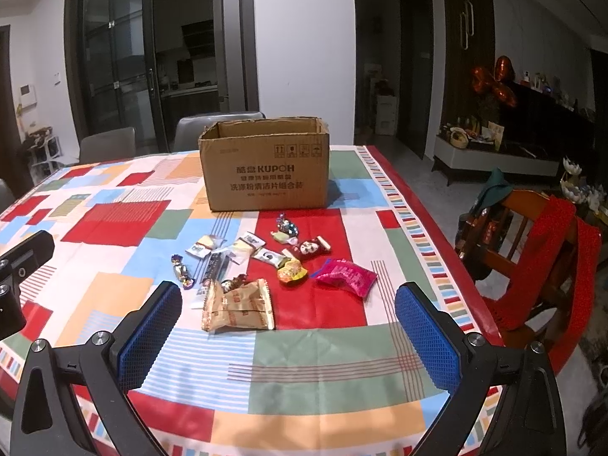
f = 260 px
Is pulling the glossy pink packet @ (342,273) to the right in the photo a way to move it away from the gold biscuit packet @ (246,306)?
Options: no | yes
yes
Asked to hand over the right-hand one of the two as seen in the picture, which would you give, the glossy pink packet @ (342,273) or the gold biscuit packet @ (246,306)?
Options: the glossy pink packet | the gold biscuit packet
the glossy pink packet
If a label said the glossy pink packet @ (342,273) is longer than the cardboard box @ (257,163), would the label be inaccurate?
Options: yes | no
yes
